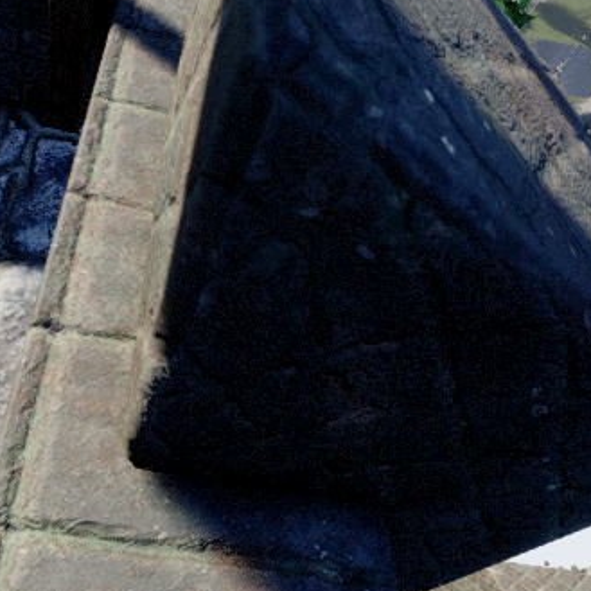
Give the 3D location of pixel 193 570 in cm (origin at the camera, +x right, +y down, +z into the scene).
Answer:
(-22, 59, 115)

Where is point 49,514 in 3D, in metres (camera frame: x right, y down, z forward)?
(-0.53, 0.47, 1.11)

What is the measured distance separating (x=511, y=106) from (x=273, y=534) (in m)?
1.00

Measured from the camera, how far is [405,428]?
113 cm

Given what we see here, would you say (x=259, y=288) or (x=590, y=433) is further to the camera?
(x=590, y=433)

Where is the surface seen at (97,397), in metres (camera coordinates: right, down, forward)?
(-0.49, 0.25, 1.33)

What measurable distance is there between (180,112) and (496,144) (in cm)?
73

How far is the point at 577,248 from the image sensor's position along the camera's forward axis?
1.02 meters

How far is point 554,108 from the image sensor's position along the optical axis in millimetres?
1678

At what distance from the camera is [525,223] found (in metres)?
0.86

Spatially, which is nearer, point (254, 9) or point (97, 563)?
point (254, 9)

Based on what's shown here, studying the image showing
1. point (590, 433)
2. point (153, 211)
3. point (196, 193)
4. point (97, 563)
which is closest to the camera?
point (196, 193)

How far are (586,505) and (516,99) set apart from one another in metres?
0.93

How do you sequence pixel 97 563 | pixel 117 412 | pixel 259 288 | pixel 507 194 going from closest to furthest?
1. pixel 259 288
2. pixel 507 194
3. pixel 97 563
4. pixel 117 412

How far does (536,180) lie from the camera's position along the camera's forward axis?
1059 millimetres

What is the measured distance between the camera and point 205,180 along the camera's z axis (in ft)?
2.35

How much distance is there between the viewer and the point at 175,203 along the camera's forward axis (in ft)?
3.38

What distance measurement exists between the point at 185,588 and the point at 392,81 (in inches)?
39.4

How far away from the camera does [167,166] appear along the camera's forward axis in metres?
1.49

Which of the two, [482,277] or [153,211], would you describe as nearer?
[482,277]

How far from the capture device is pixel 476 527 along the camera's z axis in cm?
156

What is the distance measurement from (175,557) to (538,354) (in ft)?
2.64

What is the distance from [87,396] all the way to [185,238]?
717 millimetres
